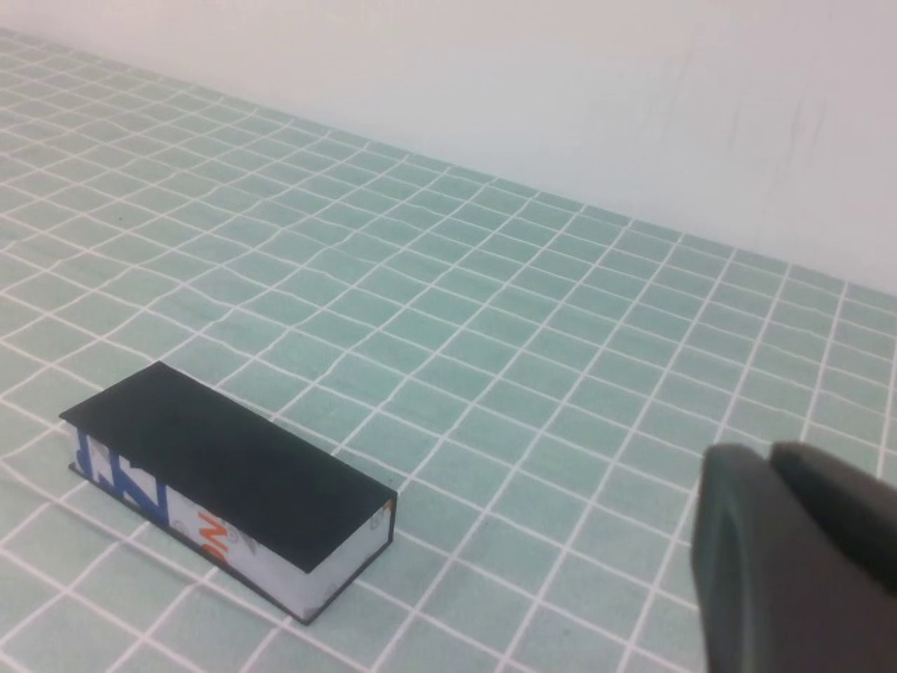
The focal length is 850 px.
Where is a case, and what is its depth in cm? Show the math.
Pixel: (231, 484)
Opposite edges: (102, 392), (364, 567)
Apparent size = √((364 - 102)² + (567 - 392)²) = 315 px
Real size ≈ 17.2 cm
Distance = focal length · real size / apparent size = 850 · 17.2 / 315 = 46.4 cm
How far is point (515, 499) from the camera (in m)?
0.496
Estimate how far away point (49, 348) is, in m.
0.578
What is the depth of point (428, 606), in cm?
42.6
